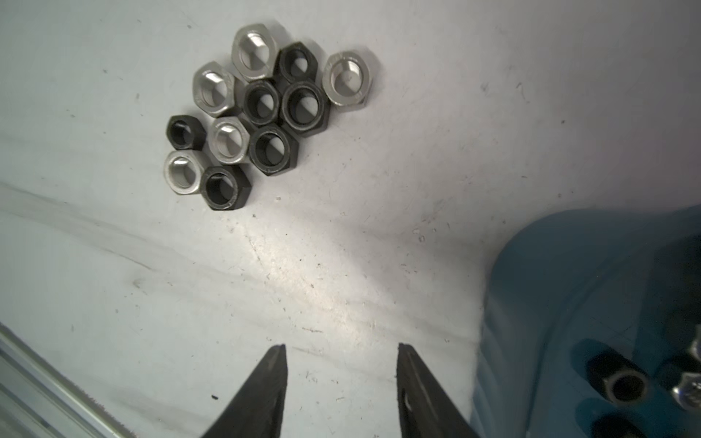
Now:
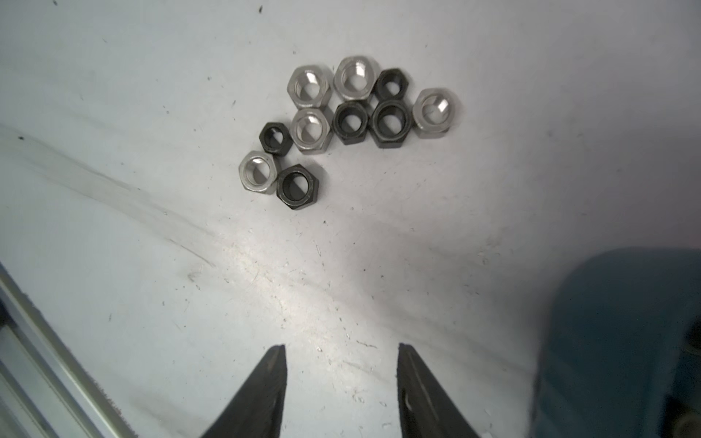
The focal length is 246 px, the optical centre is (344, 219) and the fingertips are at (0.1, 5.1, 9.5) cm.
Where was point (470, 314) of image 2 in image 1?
[410, 292]
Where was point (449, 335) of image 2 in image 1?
[391, 314]
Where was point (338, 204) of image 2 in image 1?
[265, 195]
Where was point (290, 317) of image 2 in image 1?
[235, 311]
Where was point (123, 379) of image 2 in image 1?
[97, 380]
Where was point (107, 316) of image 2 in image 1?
[69, 327]
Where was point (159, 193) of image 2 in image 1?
[86, 205]
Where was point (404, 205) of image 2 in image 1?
[332, 188]
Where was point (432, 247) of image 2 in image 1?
[366, 229]
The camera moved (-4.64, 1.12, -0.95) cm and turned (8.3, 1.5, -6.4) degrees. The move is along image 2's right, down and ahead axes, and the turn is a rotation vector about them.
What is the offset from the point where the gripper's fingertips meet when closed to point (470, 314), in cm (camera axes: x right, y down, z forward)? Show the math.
Match in image 1: (410, 292)
Lens distortion: small
Without the rotation = (410, 292) rotated by (-8.3, -1.5, 6.4) degrees = (396, 339)
Parallax in x = 396 - 470 = -74 px
Pixels from centre = 396 - 344 = 52 px
Depth = (focal length × move right - pixels from centre × move ahead) / parallax = (246 × (-4.64) - 52 × (-0.95)) / (-74) = (-1141.44 - (-49.4)) / (-74) = -1092.04 / (-74) = 14.8 cm
Right of the camera ≈ 7.6 cm
Down from the camera ≈ 5.3 cm
From the fingertips = (right, down, depth) - fingertips = (7.6, 5.3, 14.8) - (0.1, 5.1, 9.5) = (7.5, 0.2, 5.3) cm
Between the fingers? no
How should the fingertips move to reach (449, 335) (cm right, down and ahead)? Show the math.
Match in image 1: (391, 314)
Lens distortion: small
Without the rotation = (391, 314) rotated by (-8.3, -1.5, 6.4) degrees = (374, 362)
Parallax in x = 374 - 449 = -75 px
Pixels from centre = 374 - 344 = 30 px
Depth = (focal length × move right - pixels from centre × move ahead) / parallax = (246 × (-4.64) - 30 × (-0.95)) / (-75) = (-1141.44 - (-28.5)) / (-75) = -1112.94 / (-75) = 14.8 cm
Right of the camera ≈ 6.3 cm
Down from the camera ≈ 6.5 cm
From the fingertips = (right, down, depth) - fingertips = (6.3, 6.5, 14.8) - (0.1, 5.1, 9.5) = (6.2, 1.4, 5.3) cm
Between the fingers? no
